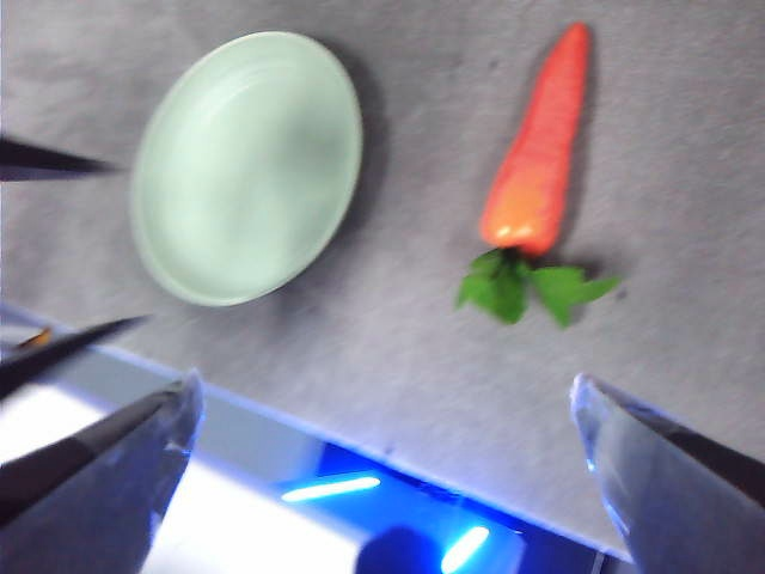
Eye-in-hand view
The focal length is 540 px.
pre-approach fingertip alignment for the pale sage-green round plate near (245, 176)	left 111 mm, up 1 mm
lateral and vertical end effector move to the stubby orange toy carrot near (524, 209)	right 70 mm, up 7 mm
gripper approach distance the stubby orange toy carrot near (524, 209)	165 mm
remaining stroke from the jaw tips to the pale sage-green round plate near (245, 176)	301 mm
